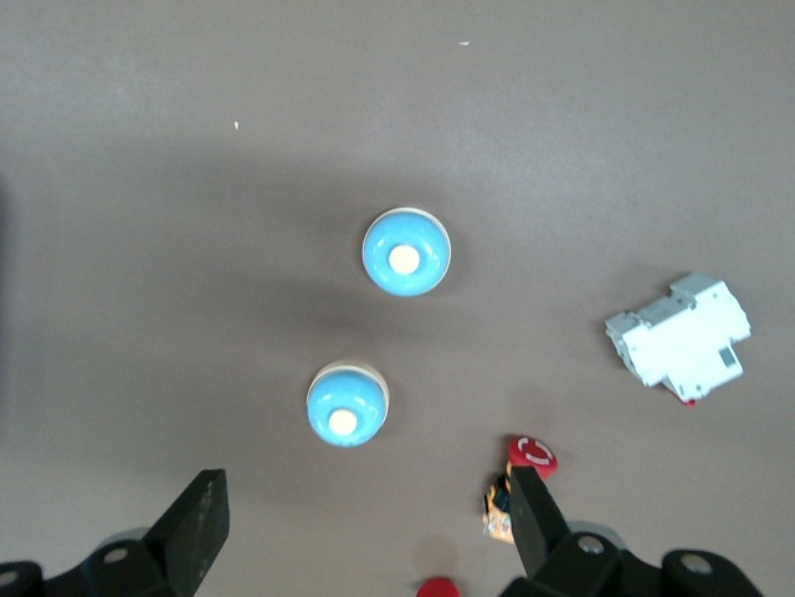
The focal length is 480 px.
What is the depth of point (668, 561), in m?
0.10
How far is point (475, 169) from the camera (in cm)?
33.7
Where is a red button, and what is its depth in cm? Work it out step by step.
Pixel: (526, 450)
Edges: (510, 446), (557, 466)
Size in pixels = √((557 - 510)² + (466 - 446)²) = 51 px
True size ≈ 3.7 cm
Distance from the camera = focal length · true size / size in pixels = 480 · 3.7 / 51 = 34.8 cm
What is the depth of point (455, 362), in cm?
37.2
